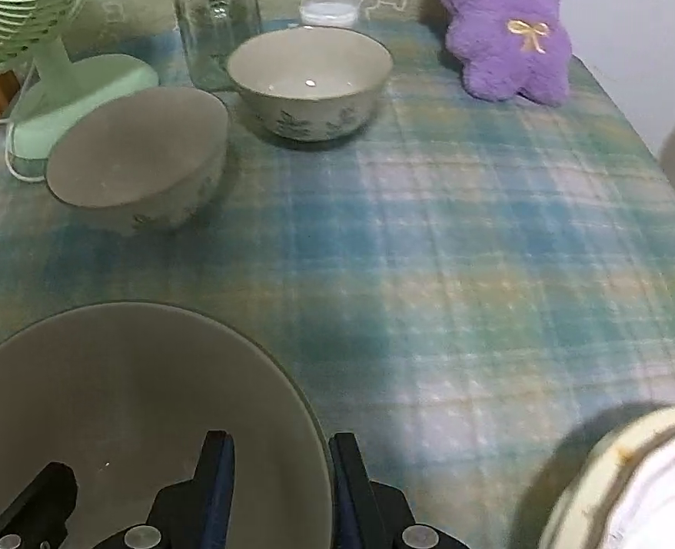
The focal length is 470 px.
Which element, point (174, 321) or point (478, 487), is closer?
point (174, 321)

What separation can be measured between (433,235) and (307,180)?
0.103 m

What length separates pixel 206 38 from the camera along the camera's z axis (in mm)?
372

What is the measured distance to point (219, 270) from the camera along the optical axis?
0.300m

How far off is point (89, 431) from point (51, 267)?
8.45 inches

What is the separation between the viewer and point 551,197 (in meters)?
0.352

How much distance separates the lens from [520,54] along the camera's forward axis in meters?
0.392

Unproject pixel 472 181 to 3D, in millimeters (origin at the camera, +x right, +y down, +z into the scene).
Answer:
(106, -73, 356)

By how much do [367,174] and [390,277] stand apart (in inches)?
3.79

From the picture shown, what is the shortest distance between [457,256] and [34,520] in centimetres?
28.1

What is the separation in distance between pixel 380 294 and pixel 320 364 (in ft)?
0.196

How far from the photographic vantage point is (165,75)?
455 millimetres

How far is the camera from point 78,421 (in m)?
0.133

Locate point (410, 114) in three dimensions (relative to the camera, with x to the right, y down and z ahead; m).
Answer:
(0.068, -0.144, 0.407)

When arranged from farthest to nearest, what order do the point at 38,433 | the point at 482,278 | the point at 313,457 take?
the point at 482,278 → the point at 38,433 → the point at 313,457

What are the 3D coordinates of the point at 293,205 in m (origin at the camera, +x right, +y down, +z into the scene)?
(-0.031, -0.049, 0.335)

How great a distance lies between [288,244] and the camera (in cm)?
31.4

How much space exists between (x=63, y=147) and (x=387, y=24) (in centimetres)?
39.2

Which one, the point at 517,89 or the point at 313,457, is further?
the point at 517,89

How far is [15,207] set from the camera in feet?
1.113

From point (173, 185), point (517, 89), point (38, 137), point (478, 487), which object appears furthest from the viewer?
point (517, 89)

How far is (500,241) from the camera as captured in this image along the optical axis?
32.1cm

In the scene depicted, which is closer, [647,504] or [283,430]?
[283,430]
